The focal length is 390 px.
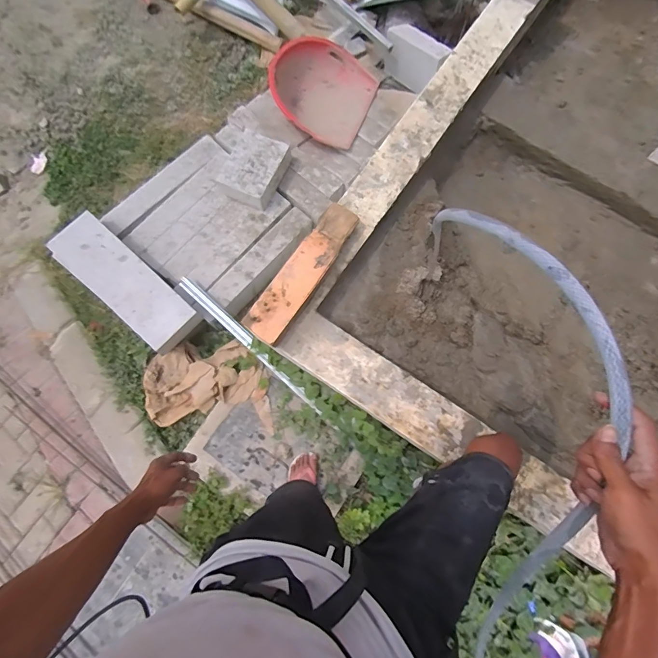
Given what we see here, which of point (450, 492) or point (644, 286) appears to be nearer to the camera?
point (450, 492)

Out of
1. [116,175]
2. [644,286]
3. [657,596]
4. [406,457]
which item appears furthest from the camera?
[116,175]

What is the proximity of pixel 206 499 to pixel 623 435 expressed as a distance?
49.98 inches

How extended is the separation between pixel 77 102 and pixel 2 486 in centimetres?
174.5

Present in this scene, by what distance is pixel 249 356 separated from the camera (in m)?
1.394

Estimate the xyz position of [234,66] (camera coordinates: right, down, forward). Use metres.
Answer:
(-0.481, -1.329, 1.958)

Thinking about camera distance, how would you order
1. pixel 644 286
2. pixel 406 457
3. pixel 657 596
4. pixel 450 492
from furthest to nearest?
1. pixel 644 286
2. pixel 406 457
3. pixel 450 492
4. pixel 657 596

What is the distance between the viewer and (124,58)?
191.6cm

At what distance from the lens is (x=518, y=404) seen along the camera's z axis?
1215 mm

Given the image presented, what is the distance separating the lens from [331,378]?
3.751 feet

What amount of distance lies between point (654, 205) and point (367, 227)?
3.467 ft

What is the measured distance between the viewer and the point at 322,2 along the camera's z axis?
1.874 metres

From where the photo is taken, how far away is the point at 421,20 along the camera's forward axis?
184.2 cm

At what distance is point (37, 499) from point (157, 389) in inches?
22.58

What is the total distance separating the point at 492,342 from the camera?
1.232 m

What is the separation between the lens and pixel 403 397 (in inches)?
44.35

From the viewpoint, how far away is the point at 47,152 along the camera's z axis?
6.207 feet

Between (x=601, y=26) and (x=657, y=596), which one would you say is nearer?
(x=657, y=596)

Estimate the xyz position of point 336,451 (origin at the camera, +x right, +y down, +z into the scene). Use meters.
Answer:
(0.028, 0.430, 1.356)

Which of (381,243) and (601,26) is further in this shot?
(601,26)

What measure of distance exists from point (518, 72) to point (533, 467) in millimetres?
1531

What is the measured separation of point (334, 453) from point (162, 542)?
679 mm

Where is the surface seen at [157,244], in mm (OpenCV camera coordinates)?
(-665, -327, 1500)
